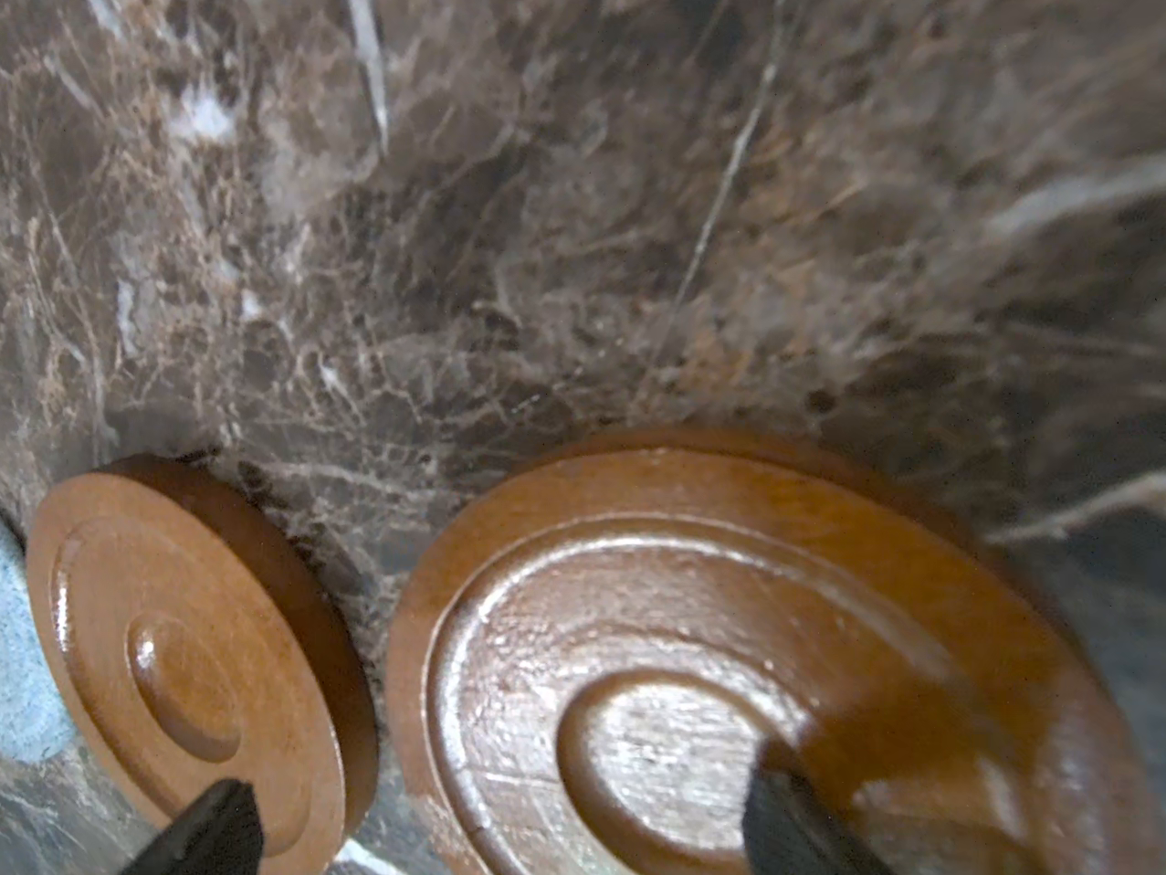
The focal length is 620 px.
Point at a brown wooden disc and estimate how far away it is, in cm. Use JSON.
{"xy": [208, 679], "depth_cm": 15.1}
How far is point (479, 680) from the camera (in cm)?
10.4
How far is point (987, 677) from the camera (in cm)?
7.0
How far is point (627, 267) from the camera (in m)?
0.085
